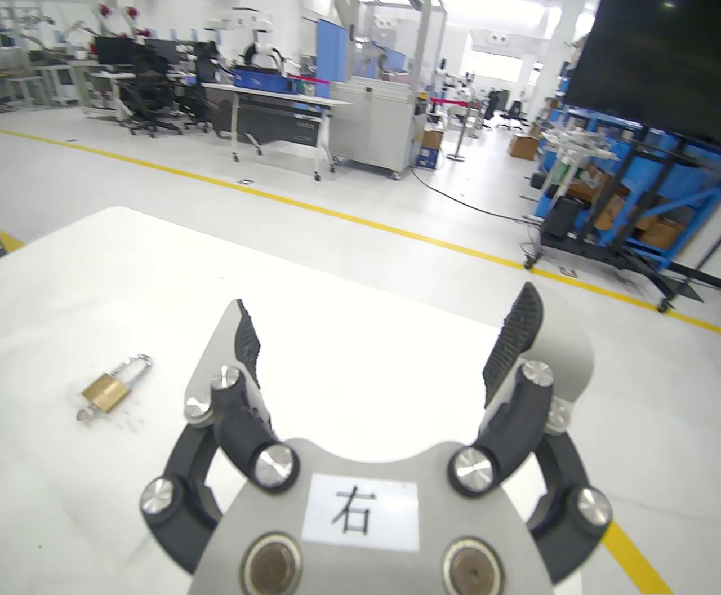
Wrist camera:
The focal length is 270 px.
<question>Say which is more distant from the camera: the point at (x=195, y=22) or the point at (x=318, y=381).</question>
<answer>point at (x=195, y=22)</answer>
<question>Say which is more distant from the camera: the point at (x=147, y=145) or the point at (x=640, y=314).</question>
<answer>point at (x=147, y=145)</answer>
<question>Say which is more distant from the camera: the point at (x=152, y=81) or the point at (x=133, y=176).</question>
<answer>point at (x=152, y=81)</answer>
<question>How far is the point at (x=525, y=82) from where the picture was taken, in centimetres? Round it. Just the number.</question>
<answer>492</answer>
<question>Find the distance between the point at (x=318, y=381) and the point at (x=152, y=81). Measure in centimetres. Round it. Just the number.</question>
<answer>478</answer>
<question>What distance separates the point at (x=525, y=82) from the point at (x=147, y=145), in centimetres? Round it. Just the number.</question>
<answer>635</answer>
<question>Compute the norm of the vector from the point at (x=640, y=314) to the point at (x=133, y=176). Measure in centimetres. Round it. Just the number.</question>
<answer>427</answer>
